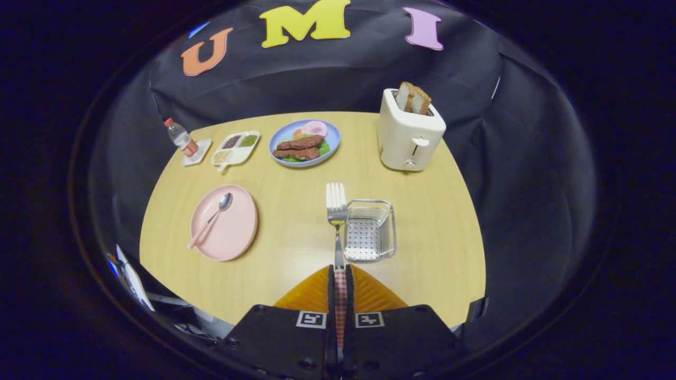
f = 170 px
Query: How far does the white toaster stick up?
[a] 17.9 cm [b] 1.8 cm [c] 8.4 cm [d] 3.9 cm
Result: a
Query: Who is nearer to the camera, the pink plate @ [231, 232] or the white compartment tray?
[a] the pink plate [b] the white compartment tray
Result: a
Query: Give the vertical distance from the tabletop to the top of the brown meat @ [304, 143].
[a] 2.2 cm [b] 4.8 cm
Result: b
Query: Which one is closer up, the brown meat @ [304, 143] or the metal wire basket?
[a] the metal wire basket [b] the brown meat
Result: a
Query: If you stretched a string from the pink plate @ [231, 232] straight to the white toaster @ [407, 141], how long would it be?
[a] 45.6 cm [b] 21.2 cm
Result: a
